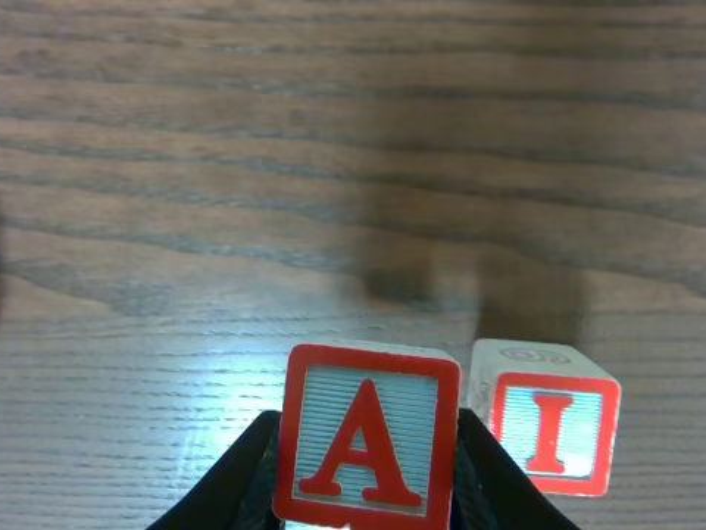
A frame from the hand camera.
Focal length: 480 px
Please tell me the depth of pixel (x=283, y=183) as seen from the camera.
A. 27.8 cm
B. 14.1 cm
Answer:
B.
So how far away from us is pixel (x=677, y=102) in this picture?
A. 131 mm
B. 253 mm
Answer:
A.
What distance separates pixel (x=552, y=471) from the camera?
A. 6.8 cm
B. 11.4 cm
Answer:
B.
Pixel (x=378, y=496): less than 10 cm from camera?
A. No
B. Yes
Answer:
B.
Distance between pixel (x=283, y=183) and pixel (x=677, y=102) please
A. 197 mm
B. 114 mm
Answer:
B.
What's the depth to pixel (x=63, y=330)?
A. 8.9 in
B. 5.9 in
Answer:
B.
